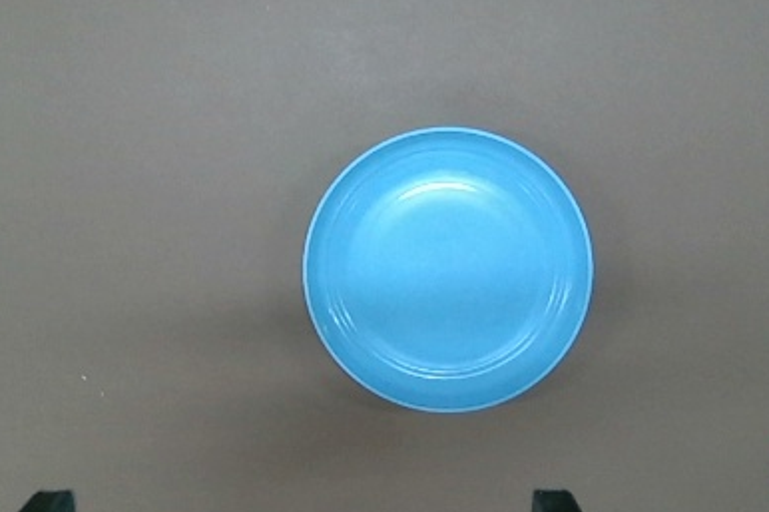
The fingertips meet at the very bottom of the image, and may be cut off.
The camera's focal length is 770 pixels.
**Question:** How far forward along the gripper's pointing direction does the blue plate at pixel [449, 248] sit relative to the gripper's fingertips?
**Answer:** ~38.4cm

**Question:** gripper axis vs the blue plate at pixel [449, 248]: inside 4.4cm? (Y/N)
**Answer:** N

